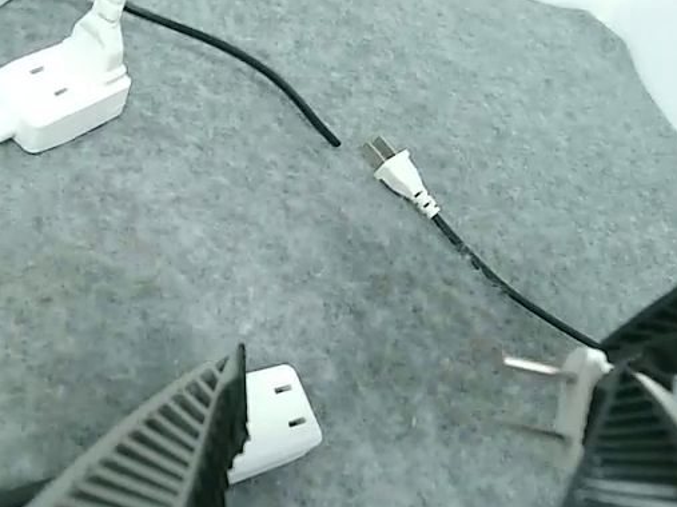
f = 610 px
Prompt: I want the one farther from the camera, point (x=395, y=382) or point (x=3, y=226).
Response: point (x=395, y=382)

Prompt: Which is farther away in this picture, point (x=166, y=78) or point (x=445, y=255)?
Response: point (x=445, y=255)

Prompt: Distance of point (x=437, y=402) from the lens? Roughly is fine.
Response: 24 cm

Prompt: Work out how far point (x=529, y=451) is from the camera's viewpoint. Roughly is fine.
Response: 26 cm

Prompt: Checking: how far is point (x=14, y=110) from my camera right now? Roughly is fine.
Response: 19 cm

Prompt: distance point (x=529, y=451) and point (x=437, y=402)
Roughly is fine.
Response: 5 cm

